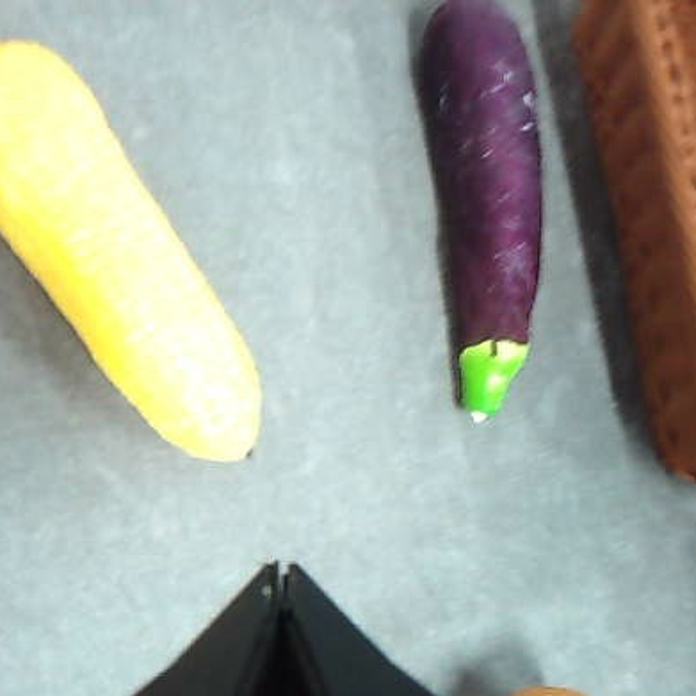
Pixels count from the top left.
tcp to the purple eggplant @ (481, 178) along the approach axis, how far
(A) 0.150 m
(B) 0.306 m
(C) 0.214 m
C
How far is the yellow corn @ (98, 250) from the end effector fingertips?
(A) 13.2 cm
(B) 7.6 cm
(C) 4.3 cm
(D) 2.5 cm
A
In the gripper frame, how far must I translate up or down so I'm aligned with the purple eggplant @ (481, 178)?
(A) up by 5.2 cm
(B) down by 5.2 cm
A
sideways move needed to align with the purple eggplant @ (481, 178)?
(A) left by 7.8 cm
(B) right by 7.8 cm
B
